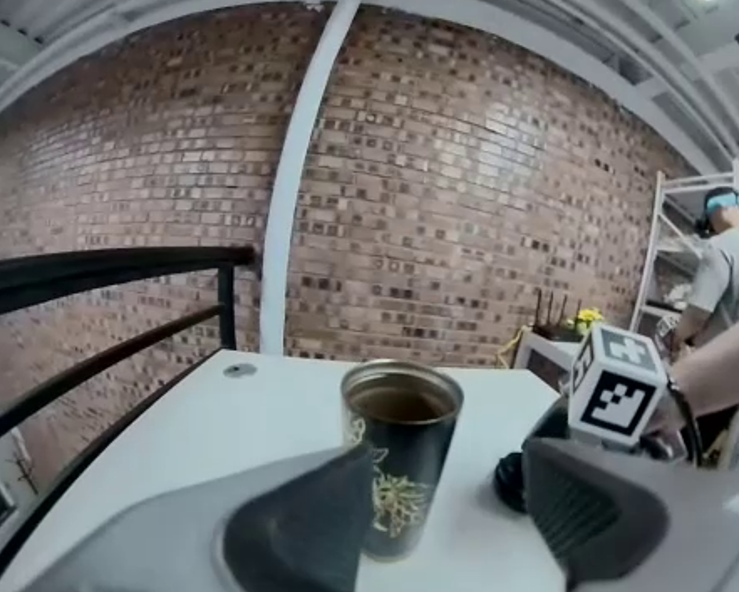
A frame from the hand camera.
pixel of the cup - (399, 456)
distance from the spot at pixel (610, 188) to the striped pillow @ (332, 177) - not in view
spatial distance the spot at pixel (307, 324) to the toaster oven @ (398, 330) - not in frame
